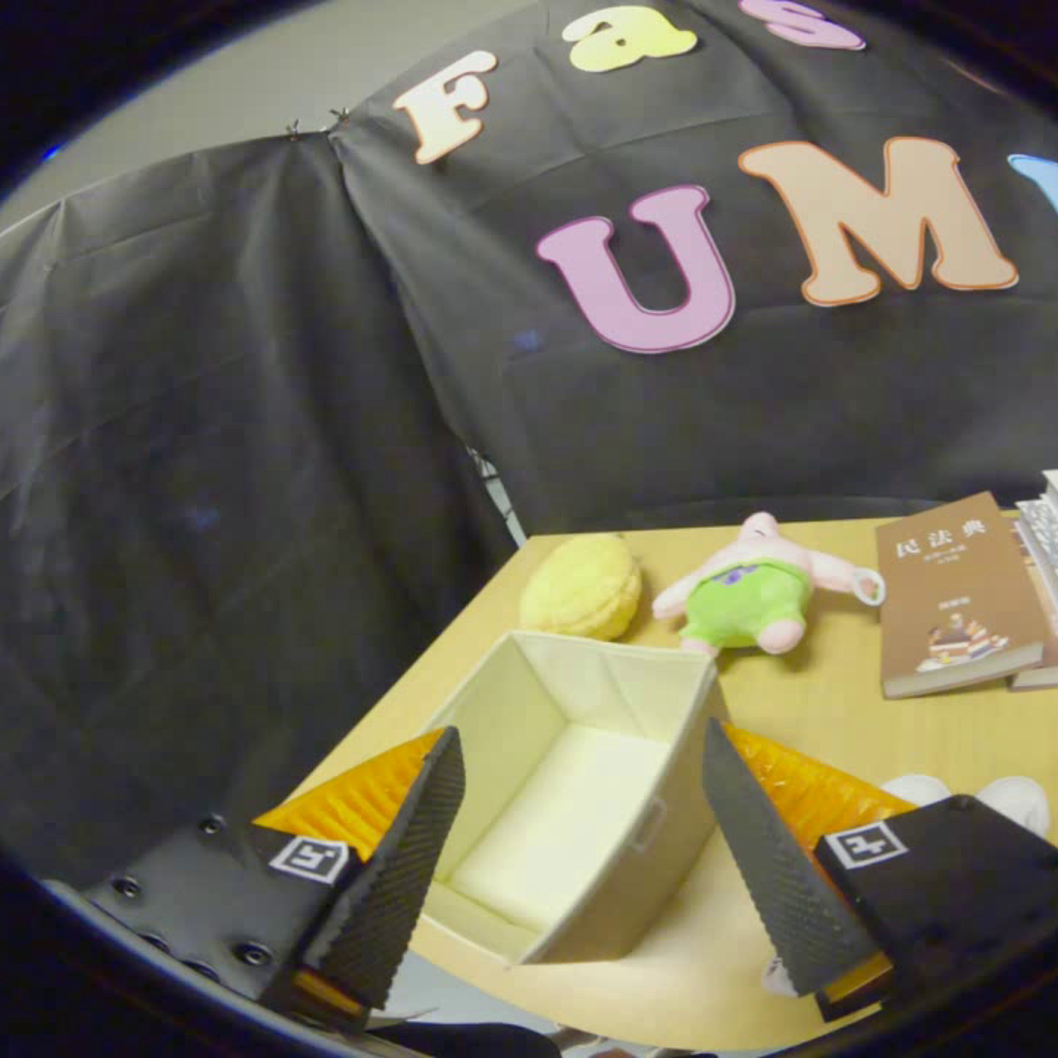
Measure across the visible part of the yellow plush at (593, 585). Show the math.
Real size ≈ 14.9 cm
Opposite edges: (530, 577), (644, 592)
Apparent size = √((644 - 530)² + (592 - 577)²) = 115 px
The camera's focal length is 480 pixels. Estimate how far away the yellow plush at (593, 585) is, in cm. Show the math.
Distance = focal length × real size / apparent size = 480 × 14.9 / 115 = 62.2 cm
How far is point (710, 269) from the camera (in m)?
0.61
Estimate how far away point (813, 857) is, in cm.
6.6
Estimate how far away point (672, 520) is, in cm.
91.0
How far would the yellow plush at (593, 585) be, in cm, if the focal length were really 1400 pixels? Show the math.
Distance = focal length × real size / apparent size = 1400 × 14.9 / 115 = 181.4 cm
